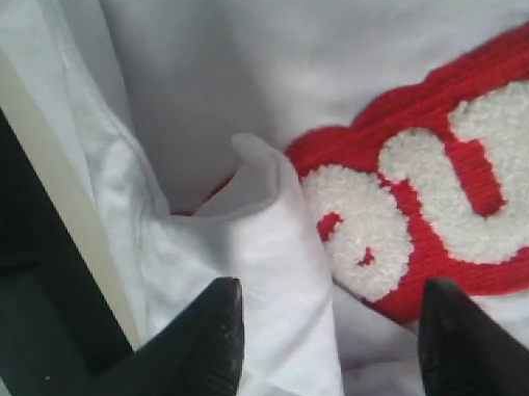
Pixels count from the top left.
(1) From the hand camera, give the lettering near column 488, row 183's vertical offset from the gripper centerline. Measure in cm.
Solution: Up by 1.8 cm
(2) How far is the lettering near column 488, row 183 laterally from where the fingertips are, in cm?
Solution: Right by 4.6 cm
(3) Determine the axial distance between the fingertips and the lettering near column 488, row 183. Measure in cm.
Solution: 3.5 cm
